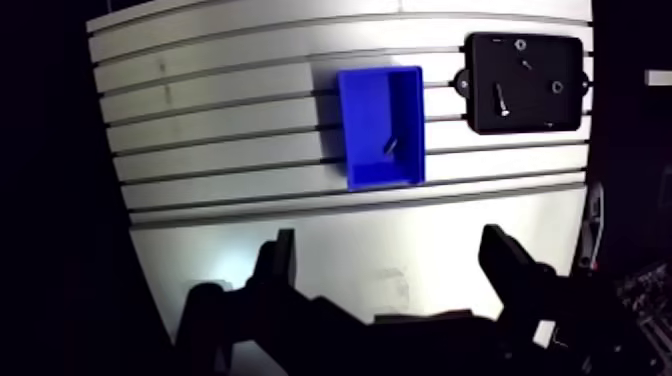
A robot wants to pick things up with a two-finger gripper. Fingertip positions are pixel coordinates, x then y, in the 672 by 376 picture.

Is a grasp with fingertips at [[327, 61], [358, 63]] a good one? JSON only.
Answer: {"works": false, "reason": "finger_hits_object"}

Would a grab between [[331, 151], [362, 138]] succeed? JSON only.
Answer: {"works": true}

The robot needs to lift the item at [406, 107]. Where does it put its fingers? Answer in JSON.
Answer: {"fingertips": [[333, 124], [357, 123]]}

